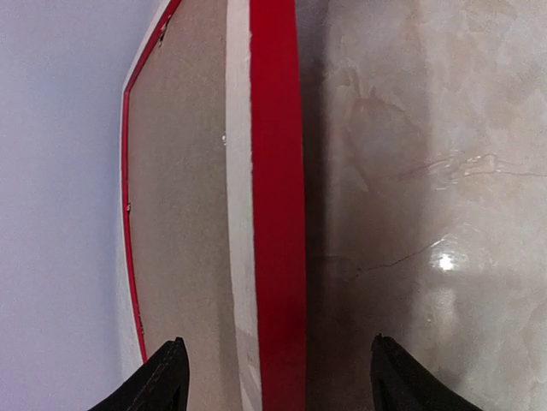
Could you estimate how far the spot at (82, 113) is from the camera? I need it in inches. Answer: 18.9
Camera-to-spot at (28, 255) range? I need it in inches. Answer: 16.9
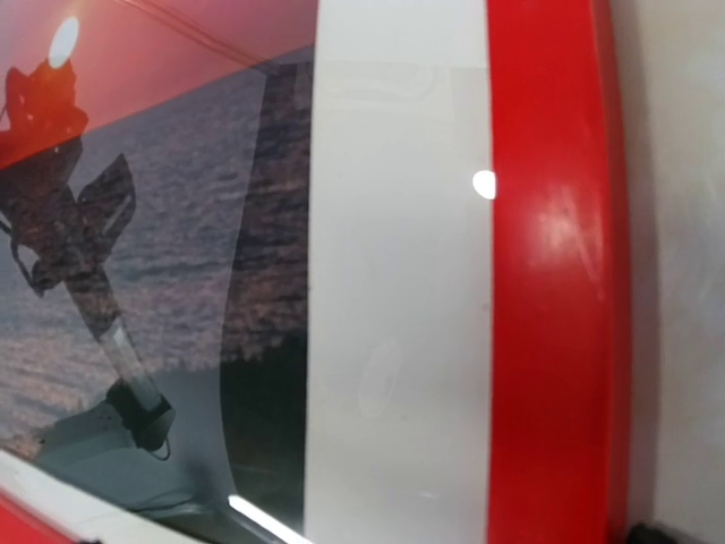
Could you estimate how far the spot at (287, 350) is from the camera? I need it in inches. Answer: 5.9
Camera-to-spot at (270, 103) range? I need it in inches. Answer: 6.4
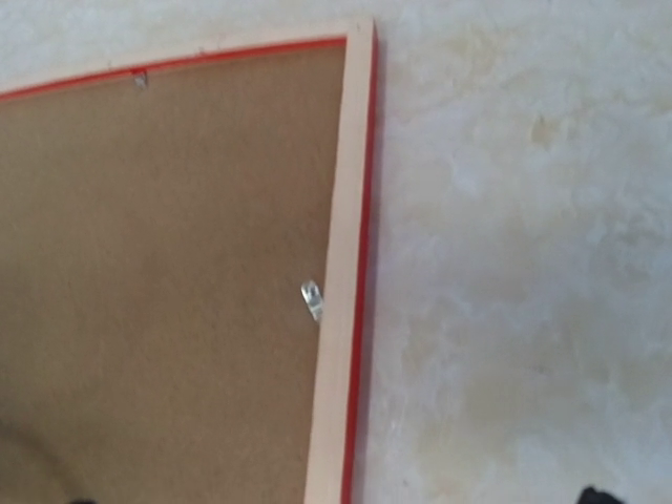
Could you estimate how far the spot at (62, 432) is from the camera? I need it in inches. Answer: 10.4
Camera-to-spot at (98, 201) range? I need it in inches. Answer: 12.8
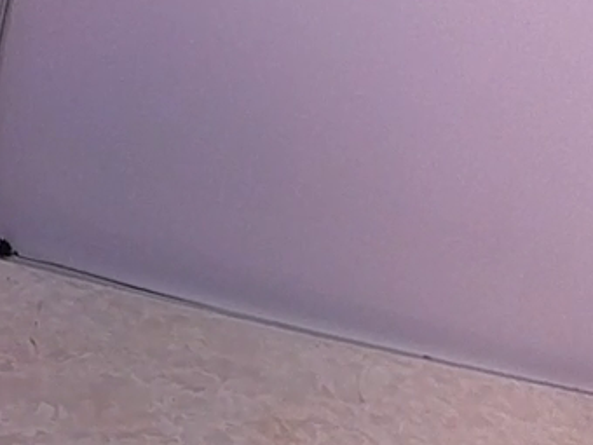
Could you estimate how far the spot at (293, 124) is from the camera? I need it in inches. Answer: 22.7
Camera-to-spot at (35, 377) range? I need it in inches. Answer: 16.9
